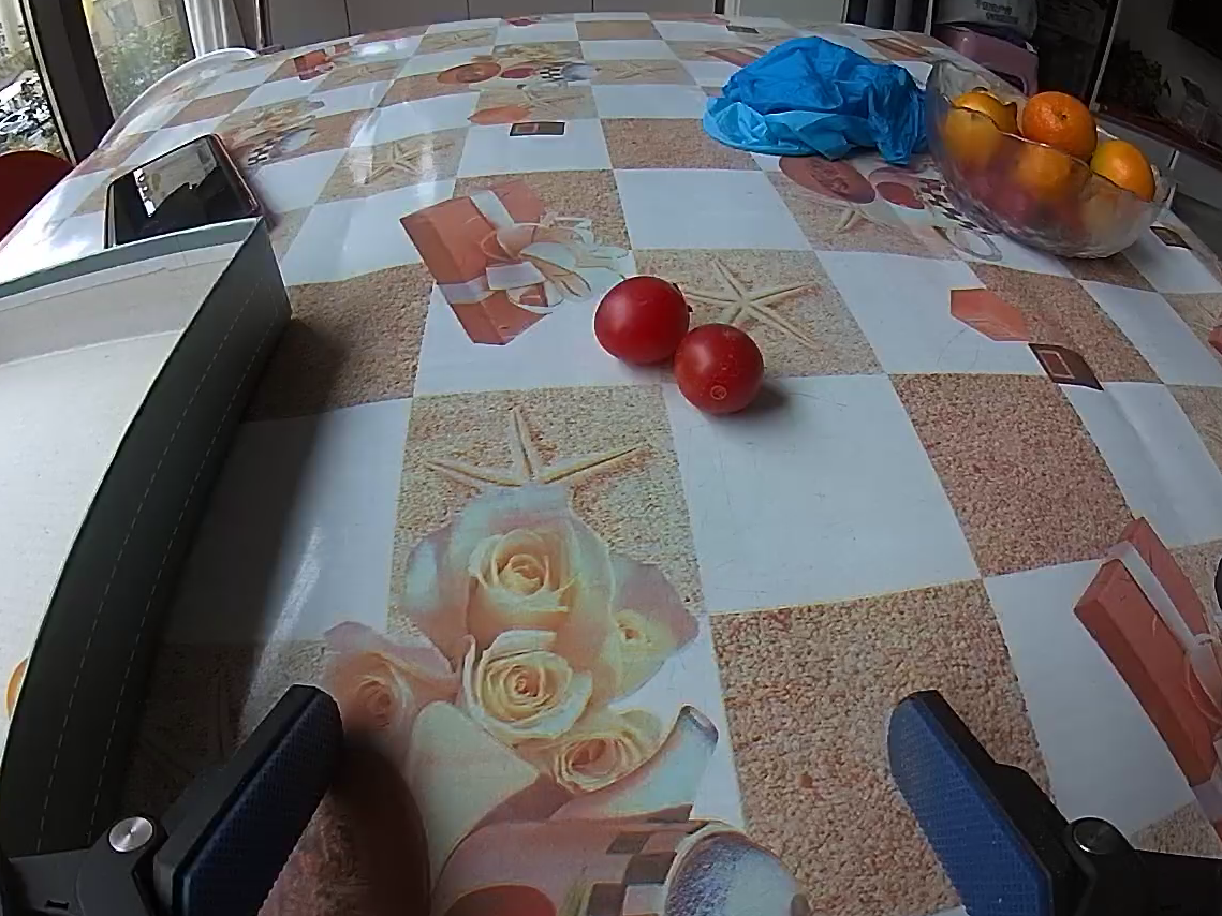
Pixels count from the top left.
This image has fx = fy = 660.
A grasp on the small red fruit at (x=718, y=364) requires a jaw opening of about 2 cm.
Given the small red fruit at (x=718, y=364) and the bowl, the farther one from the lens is the bowl.
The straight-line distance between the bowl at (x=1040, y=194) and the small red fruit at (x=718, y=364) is 18 cm.
